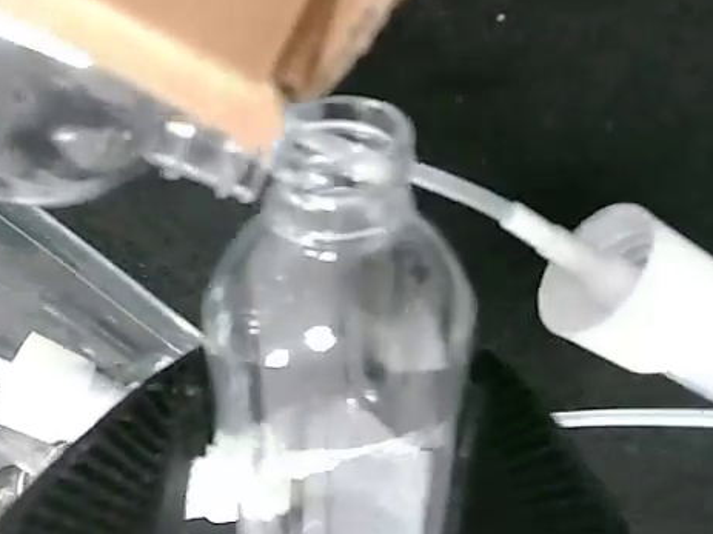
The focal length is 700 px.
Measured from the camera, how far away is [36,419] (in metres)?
0.172

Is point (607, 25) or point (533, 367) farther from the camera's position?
point (533, 367)

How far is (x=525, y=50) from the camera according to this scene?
10.4 centimetres

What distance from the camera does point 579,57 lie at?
4.10 inches

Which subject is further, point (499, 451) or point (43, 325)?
point (43, 325)

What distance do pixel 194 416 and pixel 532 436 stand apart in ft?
0.175

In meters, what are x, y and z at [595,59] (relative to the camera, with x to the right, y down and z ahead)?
(0.034, -0.030, 0.104)

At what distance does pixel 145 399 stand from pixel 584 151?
8.1cm

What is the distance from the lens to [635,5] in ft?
0.324

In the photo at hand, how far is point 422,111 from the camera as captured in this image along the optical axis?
11.3cm

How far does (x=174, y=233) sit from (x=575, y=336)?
0.076m

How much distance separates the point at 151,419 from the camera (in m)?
0.108

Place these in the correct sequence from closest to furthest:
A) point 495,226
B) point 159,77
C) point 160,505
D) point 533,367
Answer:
point 159,77 → point 160,505 → point 495,226 → point 533,367

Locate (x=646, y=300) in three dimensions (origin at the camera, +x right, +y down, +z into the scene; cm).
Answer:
(4.5, 0.5, 11.5)

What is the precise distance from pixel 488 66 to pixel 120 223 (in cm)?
7.5

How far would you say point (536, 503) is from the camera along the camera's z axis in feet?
0.302

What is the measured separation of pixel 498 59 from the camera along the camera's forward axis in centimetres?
10.6

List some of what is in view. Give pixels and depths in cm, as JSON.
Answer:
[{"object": "black cloth", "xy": [616, 57], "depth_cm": 10.4}]
